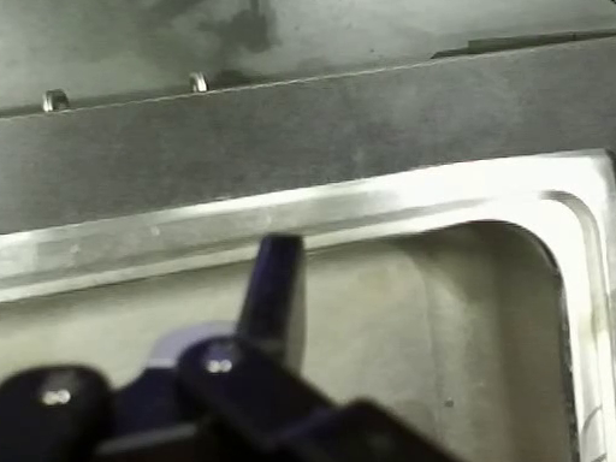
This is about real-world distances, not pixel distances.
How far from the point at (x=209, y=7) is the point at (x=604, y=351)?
about 36.9 in
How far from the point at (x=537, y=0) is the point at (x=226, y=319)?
about 37.7 in
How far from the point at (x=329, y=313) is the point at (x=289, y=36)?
about 30.8 in
